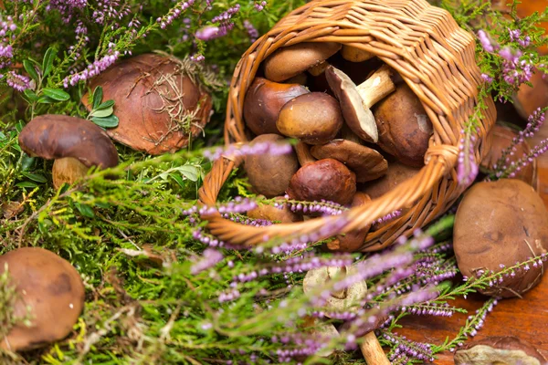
1. Would a 0.066 m slot accommodate the boletus mushroom near 155,101 widthwise? (Y/N)
N
2. depth from camera for the boletus mushroom near 155,101
(Unit: meters) Round it.
0.62 m
3. which one closer to camera, the basket handle or the white mushroom stem near 376,87?
the basket handle
4. How much is the distance from the white mushroom stem near 376,87 to the basket handle near 337,223 (meters)? Round it.
0.13 m
